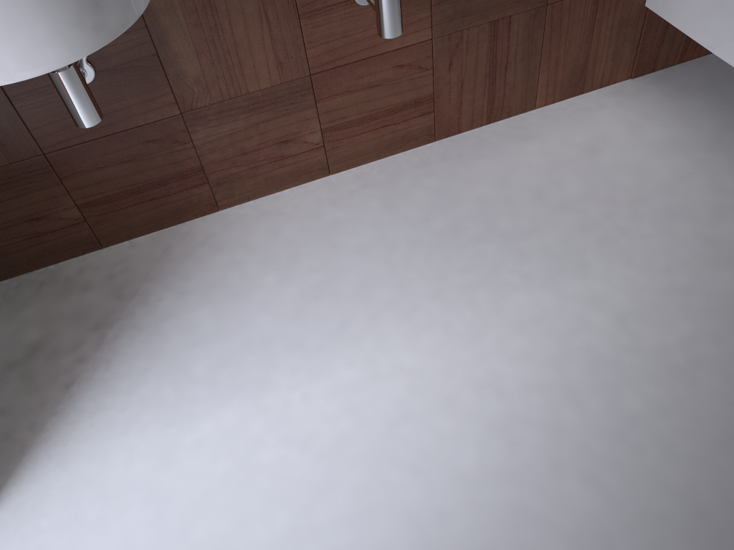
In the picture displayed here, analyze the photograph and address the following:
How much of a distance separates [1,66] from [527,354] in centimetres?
106

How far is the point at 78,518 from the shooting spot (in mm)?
1208

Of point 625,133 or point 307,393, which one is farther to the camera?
point 625,133

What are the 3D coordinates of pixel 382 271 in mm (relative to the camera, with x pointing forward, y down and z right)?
(1520, -8, 37)

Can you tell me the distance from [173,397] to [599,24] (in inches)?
56.7

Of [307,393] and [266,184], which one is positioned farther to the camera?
[266,184]

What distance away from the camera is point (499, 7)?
5.13 feet

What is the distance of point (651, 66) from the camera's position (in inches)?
74.1

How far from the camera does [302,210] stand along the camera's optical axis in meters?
1.68

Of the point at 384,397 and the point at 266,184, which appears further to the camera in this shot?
the point at 266,184

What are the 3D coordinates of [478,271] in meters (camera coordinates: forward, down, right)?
(1.49, -0.01, 0.26)

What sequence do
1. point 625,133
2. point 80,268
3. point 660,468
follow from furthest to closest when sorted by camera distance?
point 625,133
point 80,268
point 660,468

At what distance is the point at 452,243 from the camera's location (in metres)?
1.55

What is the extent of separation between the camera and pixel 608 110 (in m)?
1.81

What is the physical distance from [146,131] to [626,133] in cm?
125

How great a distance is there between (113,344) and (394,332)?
65 cm

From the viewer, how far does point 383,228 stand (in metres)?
1.61

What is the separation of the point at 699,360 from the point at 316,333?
31.5 inches

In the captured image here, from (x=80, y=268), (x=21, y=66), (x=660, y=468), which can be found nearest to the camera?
(x=21, y=66)

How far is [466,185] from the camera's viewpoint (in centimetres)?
168

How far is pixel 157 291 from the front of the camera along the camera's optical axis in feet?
5.11

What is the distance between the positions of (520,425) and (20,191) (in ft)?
4.02

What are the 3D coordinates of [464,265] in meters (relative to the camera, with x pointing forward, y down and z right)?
(1.51, -0.02, 0.23)
